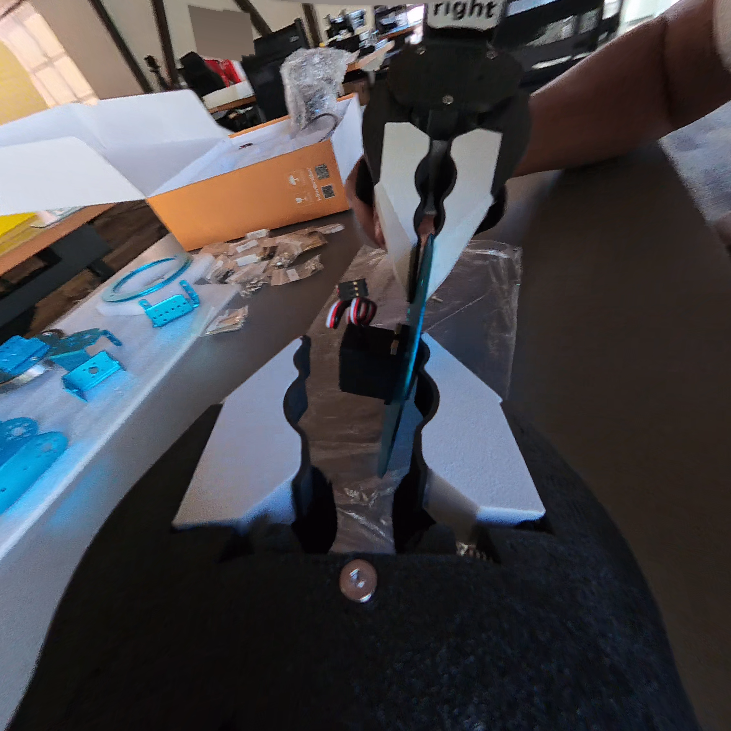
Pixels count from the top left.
**How far back from the lens is the open orange box @ <244, 201>?
Options: 1.82 m | 0.89 m | 0.44 m | 0.21 m**
0.44 m

**Which is nearest the camera out of pixel <530, 464> and the thin blue metal plate @ <412, 356>?
Options: the thin blue metal plate @ <412, 356> | pixel <530, 464>**
pixel <530, 464>

**Distance of the black servo @ <367, 368> from camera < 0.07 m?
Options: No | Yes**
No

**Looking at this photo, what's the depth of pixel <268, 190>?
Options: 0.20 m | 0.43 m**
0.43 m

**Check the photo: how much farther is pixel <402, 29> than pixel <707, 167>?
Options: 2.62 m | 1.47 m**
1.47 m

**For pixel <100, 565> and pixel <611, 512>, whose distance to the camera is larger?
Options: pixel <100, 565> | pixel <611, 512>**
pixel <611, 512>

**Give an estimate of the distance between the black servo @ <367, 368> and the thin blue metal plate @ <412, 356>.
Options: 0.03 m | 0.08 m | 0.05 m**
0.03 m

**Is the camera more than 0.09 m away from pixel <518, 352>?
Options: Yes | No**
Yes

